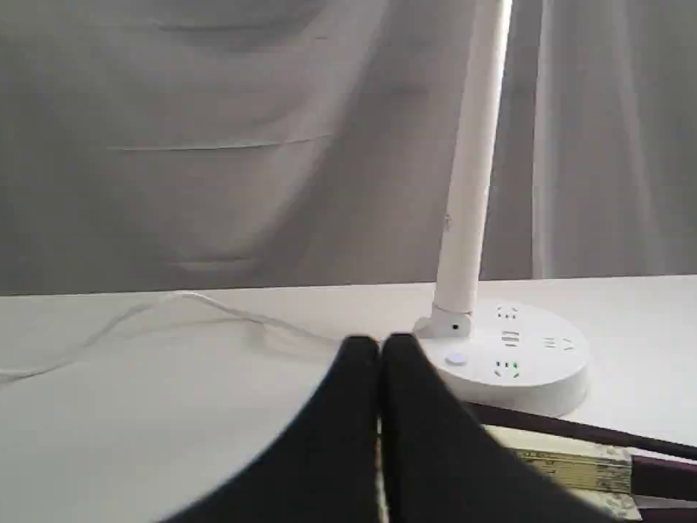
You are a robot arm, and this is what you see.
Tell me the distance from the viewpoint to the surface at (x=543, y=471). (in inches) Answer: That's 17 inches.
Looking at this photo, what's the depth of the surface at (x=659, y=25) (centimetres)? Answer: Somewhere near 130 centimetres.
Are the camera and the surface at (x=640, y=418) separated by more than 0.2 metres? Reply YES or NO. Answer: YES
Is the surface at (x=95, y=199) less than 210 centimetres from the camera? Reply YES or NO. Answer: YES
